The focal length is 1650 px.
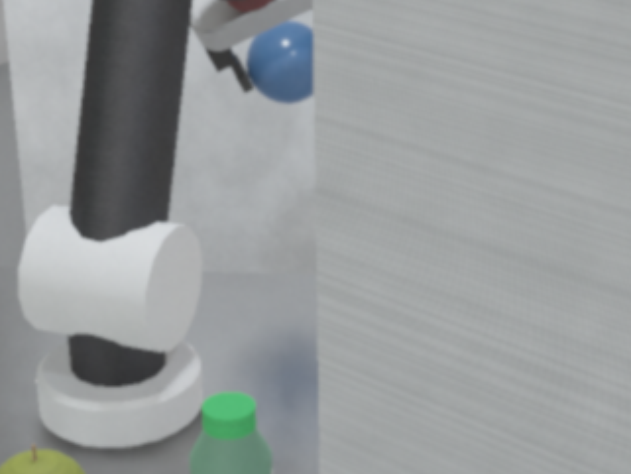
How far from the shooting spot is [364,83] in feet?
2.011

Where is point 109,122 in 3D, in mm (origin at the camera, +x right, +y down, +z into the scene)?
(-130, -72, 1049)

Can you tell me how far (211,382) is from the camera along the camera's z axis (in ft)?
3.809

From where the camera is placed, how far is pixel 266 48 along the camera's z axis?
1294 millimetres

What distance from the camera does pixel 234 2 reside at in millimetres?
1176

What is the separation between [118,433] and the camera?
1077 millimetres

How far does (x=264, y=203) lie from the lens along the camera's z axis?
1.478 m

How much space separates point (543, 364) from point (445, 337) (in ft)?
0.148

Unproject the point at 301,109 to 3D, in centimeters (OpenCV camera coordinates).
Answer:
(-1.2, -11.1, 143.6)

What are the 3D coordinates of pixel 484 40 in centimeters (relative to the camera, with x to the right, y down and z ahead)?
(5.8, -6.8, 56.9)

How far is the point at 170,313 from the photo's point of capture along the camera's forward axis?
42.26 inches

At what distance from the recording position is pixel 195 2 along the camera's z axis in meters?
1.200

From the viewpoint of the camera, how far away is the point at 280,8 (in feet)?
3.931
